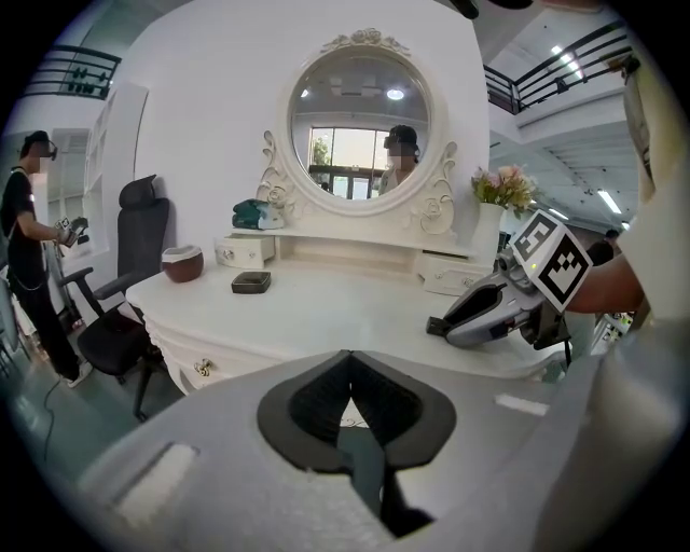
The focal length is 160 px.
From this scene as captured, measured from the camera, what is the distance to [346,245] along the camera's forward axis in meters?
0.520

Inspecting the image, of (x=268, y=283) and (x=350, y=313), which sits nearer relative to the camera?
(x=350, y=313)

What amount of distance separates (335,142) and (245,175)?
1.117 feet

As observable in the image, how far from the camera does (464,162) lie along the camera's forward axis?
40.7cm

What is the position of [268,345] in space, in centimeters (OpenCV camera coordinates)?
(-9.6, 9.1, 18.0)

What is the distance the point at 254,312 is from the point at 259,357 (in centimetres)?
7.5

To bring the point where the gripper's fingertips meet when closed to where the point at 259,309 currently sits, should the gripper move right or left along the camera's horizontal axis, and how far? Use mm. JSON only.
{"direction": "left", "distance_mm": 149}

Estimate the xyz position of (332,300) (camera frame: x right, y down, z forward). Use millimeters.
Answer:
(-26, 51, 288)

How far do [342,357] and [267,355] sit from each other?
0.439ft

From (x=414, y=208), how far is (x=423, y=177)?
0.100m

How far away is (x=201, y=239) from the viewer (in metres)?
0.613

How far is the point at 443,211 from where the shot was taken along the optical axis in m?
0.458

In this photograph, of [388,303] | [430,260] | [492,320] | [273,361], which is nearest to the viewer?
[492,320]

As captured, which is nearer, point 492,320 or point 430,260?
point 492,320

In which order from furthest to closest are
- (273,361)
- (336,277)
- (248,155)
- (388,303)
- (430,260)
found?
(248,155)
(336,277)
(430,260)
(388,303)
(273,361)

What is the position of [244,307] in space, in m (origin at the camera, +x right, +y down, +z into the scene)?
(-0.169, 0.059, 0.240)

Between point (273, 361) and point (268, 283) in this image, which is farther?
point (268, 283)

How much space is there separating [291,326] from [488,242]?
1.844 ft

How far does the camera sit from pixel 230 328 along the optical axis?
0.632 ft

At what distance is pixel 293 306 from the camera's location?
258mm

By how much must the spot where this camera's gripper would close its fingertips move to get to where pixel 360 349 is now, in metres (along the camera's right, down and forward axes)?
(0.009, 0.042, 0.078)

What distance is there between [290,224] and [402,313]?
0.452 meters

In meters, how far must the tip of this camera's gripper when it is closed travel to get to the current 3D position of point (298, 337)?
0.117

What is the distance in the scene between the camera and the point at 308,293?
0.988 feet

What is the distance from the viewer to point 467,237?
0.484m

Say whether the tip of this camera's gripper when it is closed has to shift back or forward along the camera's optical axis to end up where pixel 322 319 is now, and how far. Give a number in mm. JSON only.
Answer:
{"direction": "forward", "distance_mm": 127}

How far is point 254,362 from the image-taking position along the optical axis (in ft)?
0.646
